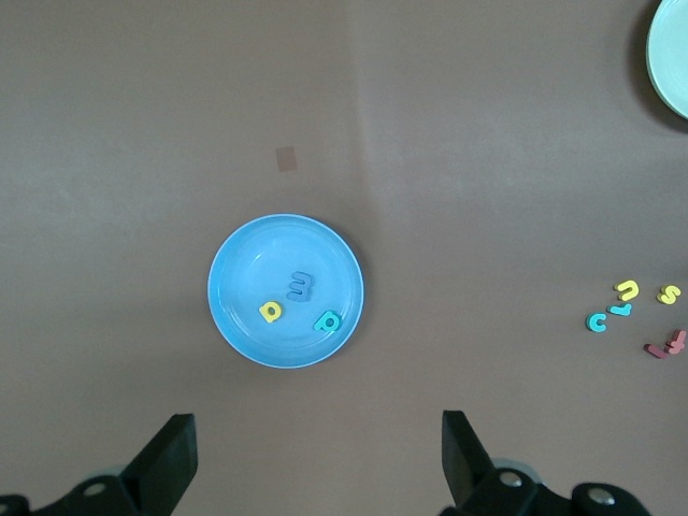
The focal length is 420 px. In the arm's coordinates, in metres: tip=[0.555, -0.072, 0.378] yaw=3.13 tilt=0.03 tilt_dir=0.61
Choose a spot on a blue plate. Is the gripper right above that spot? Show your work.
Blue plate: pixel (287, 260)
Where the gripper would land: (348, 279)
Gap right in the image ~ -0.078 m
Gap up in the image ~ 0.025 m
Image right, in the arm's axes = (cos(yaw), sin(yaw)) = (cos(3.13), sin(3.13)) = (-1.000, 0.012)
Image up, in the arm's axes = (-sin(yaw), cos(yaw)) = (-0.012, -1.000)
Move = gap right * image right + gap up * image up = -0.078 * (-1.000, 0.012) + 0.025 * (-0.012, -1.000) = (0.078, -0.026) m
New position = tip + move = (0.555, -0.072) + (0.078, -0.026) = (0.633, -0.098) m
Distance to move = sqrt(0.078**2 + (-0.026)**2) = 0.082 m
Lined up (within 0.02 m)? 0.082 >= 0.02, so no
